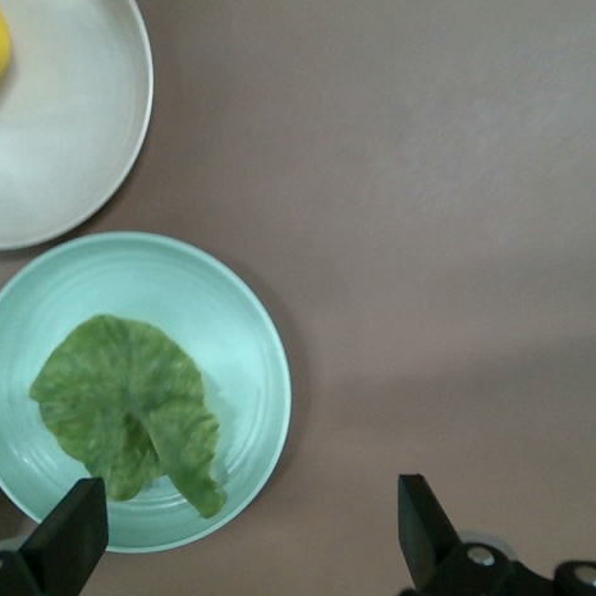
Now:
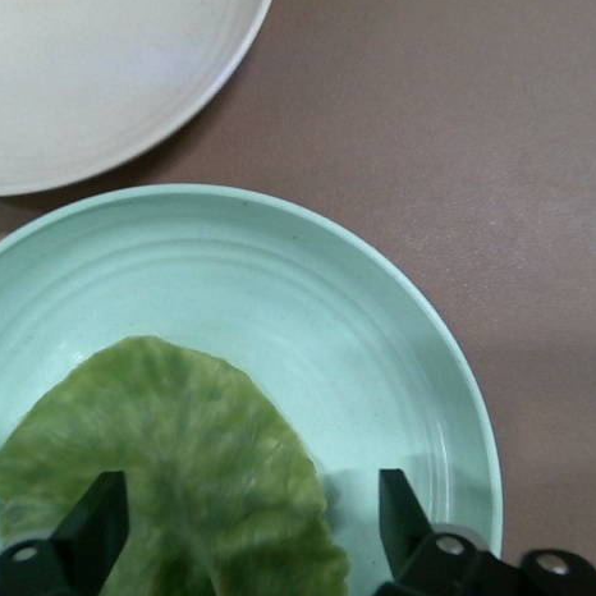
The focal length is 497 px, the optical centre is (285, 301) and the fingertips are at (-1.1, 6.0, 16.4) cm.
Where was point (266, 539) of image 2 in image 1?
[175, 412]
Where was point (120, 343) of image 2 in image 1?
[91, 318]
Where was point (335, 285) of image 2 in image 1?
[205, 278]
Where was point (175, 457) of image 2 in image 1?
[127, 375]
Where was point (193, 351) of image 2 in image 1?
[130, 320]
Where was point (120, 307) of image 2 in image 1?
[89, 297]
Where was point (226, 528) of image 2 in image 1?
[154, 407]
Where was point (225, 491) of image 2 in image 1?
[155, 390]
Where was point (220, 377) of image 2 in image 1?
[146, 333]
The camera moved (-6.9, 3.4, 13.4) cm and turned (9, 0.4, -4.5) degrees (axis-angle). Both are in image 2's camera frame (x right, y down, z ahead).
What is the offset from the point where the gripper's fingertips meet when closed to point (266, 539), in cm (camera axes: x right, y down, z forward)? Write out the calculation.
In image 1: (175, 412)
Lens distortion: small
With the camera's turn undone = (175, 412) rotated by (-9, -0.4, 4.5) degrees = (154, 488)
Disparity in x = 154 - 266 = -112 px
Pixels from centre = 154 - 285 = -131 px
Depth = (focal length × move right - pixels from centre × move ahead) / disparity = (497 × (-6.9) - (-131) × 13.4) / (-112) = (-3429.3 - (-1755.4)) / (-112) = -1673.9 / (-112) = 14.9 cm
Right of the camera = (x - centre x) × depth / focal length = (266 - 285) × 14.9 / 497 = -0.6 cm
Down from the camera = (y - centre y) × depth / focal length = (539 - 301) × 14.9 / 497 = 7.1 cm
From the fingertips = (right, down, depth) - fingertips = (-0.6, 7.1, 14.9) - (-1.1, 6.0, 16.4) = (0.5, 1.1, -1.5) cm
Is that point where the fingertips would close? maybe
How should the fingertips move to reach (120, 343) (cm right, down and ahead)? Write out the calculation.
In image 1: (91, 318)
Lens distortion: small
With the camera's turn undone = (91, 318) rotated by (-9, -0.4, 4.5) degrees = (80, 381)
Disparity in x = 80 - 120 = -40 px
Pixels from centre = 80 - 285 = -205 px
Depth = (focal length × move right - pixels from centre × move ahead) / disparity = (497 × (-6.9) - (-205) × 13.4) / (-40) = (-3429.3 - (-2747)) / (-40) = -682.3 / (-40) = 17.1 cm
Right of the camera = (x - centre x) × depth / focal length = (120 - 285) × 17.1 / 497 = -5.7 cm
Down from the camera = (y - centre y) × depth / focal length = (343 - 301) × 17.1 / 497 = 1.4 cm
From the fingertips = (right, down, depth) - fingertips = (-5.7, 1.4, 17.1) - (-1.1, 6.0, 16.4) = (-4.6, -4.6, 0.7) cm
Is that point where the fingertips would close? no
